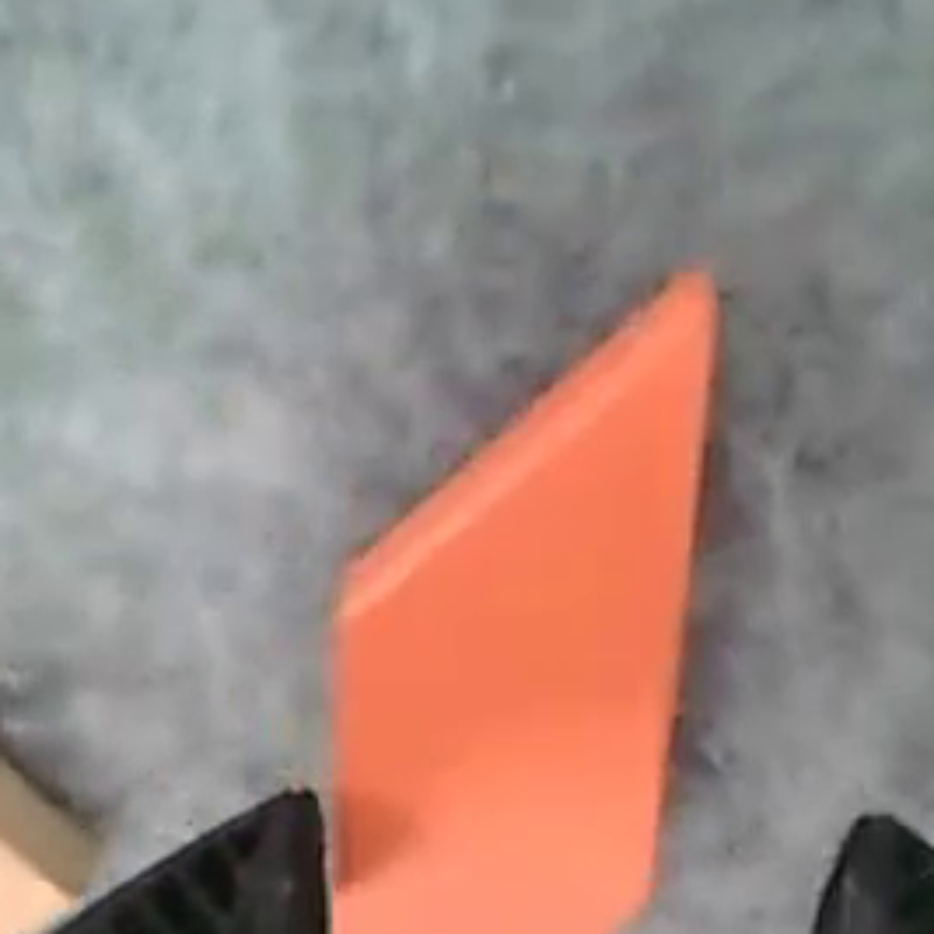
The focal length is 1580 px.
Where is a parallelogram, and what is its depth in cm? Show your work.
Location: (526, 708)
Edges: (334, 670), (678, 710)
Apparent size = √((678 - 334)² + (710 - 670)²) = 346 px
Physical size ≈ 2.6 cm
Distance = focal length × physical size / apparent size = 1580 × 2.6 / 346 = 11.9 cm
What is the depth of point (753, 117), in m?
0.111
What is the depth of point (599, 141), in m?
0.112
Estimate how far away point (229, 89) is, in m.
0.112
